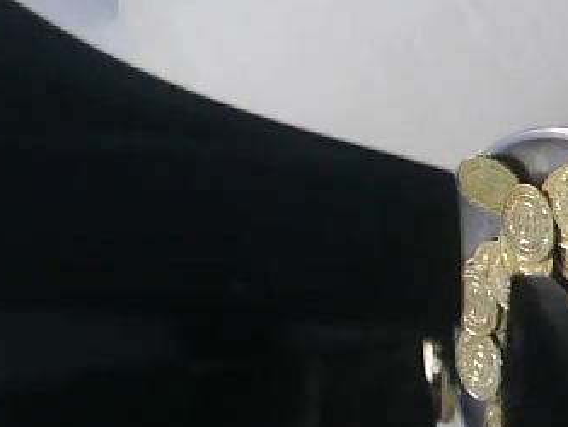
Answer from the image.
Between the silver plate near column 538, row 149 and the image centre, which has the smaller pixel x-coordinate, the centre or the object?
the centre
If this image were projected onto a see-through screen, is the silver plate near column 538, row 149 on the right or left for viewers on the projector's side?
right
